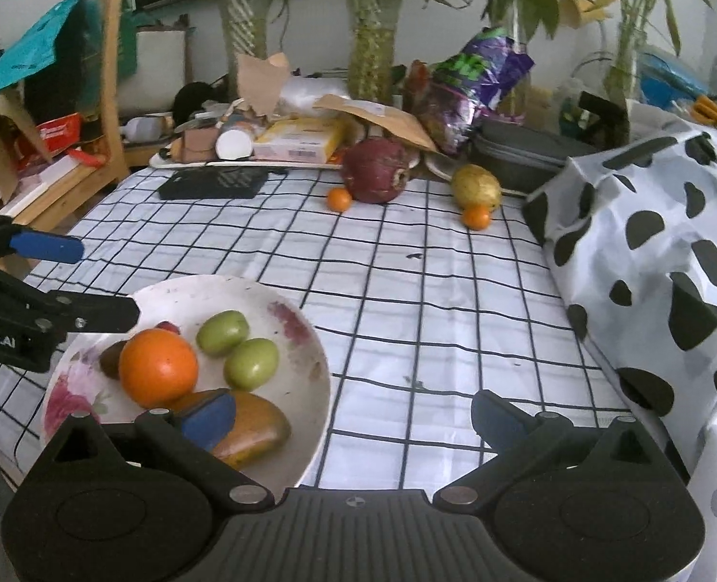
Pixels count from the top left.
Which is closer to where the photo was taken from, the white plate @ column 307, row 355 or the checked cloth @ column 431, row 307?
The white plate.

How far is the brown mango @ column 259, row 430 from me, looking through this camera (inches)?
6.7 in.

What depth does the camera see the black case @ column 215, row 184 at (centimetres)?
42.4 cm.

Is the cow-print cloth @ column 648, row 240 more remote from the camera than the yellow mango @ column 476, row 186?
No.

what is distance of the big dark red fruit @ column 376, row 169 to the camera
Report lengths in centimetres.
36.4 cm.

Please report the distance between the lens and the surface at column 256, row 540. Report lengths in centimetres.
4.3 cm.

